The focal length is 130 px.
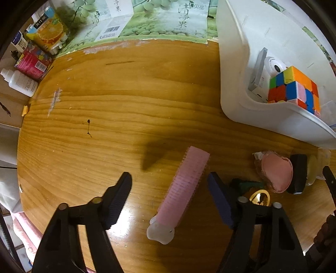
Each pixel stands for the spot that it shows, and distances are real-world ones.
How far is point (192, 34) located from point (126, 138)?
18.9cm

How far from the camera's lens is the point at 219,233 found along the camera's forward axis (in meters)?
0.124

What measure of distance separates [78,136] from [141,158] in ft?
0.320

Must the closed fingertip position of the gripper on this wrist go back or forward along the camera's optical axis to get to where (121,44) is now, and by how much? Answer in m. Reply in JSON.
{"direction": "forward", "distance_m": 0.028}

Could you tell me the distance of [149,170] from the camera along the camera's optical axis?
13.7 centimetres

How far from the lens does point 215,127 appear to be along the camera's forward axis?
0.454 ft

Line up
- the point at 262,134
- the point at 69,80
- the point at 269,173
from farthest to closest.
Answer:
the point at 69,80, the point at 262,134, the point at 269,173

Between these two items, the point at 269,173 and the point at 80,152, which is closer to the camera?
the point at 269,173

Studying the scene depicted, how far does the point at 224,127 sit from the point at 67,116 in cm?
22.0

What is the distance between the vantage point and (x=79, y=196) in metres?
0.137

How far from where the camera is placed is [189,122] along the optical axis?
0.461 ft

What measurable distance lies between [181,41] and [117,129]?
0.525ft

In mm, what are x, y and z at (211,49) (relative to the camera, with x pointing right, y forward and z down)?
(64, 150, -136)

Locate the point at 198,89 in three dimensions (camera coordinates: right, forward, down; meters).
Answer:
(0.037, 0.144, -0.061)

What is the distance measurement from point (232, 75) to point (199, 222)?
15.8cm

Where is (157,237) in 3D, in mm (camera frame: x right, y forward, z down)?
(-10, 100, 95)

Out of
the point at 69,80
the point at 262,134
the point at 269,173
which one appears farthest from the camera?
the point at 69,80

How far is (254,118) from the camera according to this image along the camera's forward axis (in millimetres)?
103

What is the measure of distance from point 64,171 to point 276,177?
28.8 centimetres

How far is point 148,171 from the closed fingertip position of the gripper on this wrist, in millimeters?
22

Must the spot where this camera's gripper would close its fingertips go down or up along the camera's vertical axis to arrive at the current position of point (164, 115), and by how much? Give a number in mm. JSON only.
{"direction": "up", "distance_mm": 62}

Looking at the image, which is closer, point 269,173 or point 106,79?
point 269,173

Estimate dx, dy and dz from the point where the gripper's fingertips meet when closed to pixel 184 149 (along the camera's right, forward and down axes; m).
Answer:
(0.017, 0.007, -0.025)

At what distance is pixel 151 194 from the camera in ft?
0.439

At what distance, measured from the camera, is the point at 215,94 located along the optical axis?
14.3cm

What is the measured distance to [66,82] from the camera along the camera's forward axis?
0.519 ft

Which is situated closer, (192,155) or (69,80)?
(192,155)
